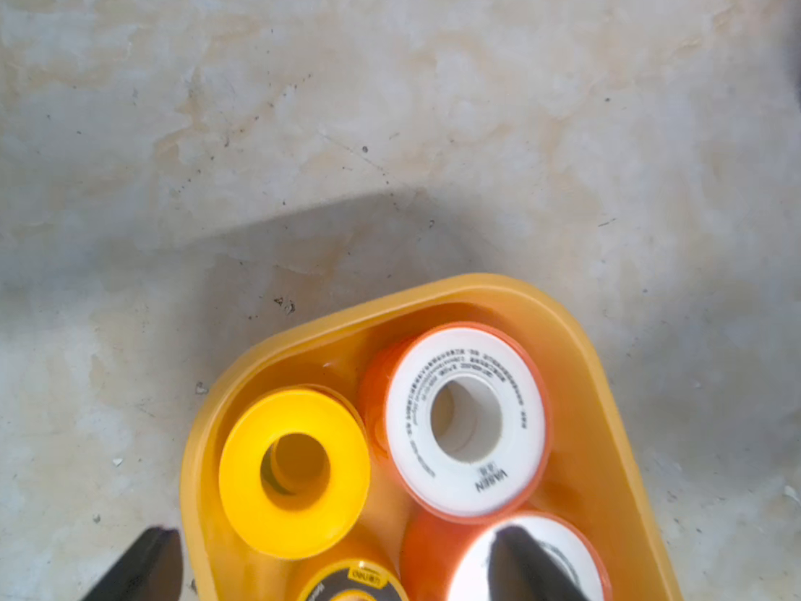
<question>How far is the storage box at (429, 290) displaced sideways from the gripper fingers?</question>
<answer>right 3.1 cm</answer>
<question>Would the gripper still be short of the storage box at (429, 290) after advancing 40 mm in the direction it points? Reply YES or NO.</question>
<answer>YES</answer>
